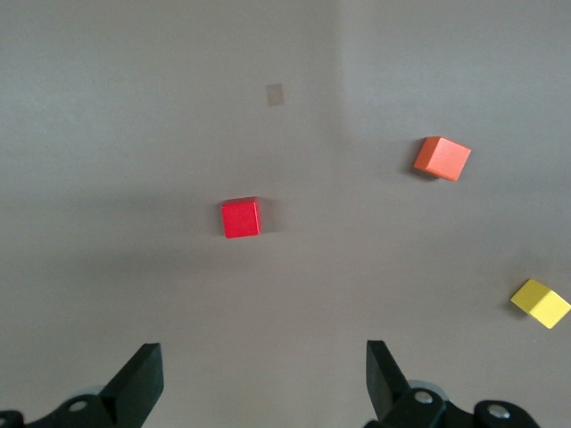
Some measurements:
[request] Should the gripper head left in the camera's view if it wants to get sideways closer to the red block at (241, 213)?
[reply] yes
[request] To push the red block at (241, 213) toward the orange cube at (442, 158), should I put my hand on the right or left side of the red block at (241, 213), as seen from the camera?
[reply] left
